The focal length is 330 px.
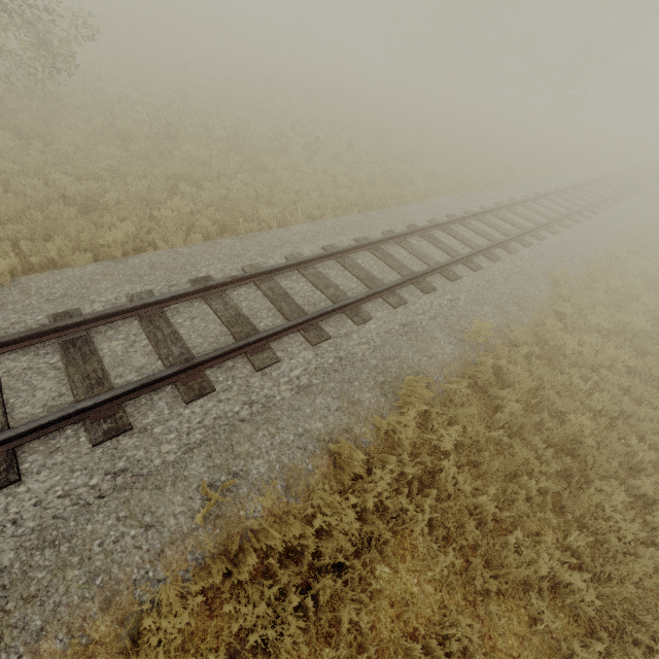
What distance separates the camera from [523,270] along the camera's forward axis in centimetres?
963

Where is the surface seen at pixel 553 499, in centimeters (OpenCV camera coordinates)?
(358, 272, 526)

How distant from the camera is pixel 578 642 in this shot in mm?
3666

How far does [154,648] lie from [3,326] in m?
4.64

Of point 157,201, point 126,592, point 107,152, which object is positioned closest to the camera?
point 126,592

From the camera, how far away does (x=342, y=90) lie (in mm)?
25266

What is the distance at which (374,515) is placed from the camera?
4180 millimetres

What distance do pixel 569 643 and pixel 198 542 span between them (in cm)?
420

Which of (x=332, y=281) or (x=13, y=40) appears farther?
(x=13, y=40)

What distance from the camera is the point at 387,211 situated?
10.8 meters

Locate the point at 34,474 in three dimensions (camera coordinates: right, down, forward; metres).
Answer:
(-3.18, 1.56, 3.55)

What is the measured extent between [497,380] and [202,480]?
5.95 metres

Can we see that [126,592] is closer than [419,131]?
Yes

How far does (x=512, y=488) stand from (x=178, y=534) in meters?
4.69

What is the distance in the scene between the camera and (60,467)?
3.64m

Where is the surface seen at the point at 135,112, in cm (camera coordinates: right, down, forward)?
(-778, -869, 1320)

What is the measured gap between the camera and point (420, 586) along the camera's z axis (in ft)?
13.4

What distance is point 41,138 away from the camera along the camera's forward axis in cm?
1014

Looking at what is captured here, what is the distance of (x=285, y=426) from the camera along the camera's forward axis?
4.68 metres

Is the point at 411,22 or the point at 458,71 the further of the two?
the point at 411,22

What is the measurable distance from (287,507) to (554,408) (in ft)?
17.7

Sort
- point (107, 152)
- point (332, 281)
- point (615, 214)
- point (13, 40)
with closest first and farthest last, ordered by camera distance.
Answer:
1. point (332, 281)
2. point (107, 152)
3. point (615, 214)
4. point (13, 40)
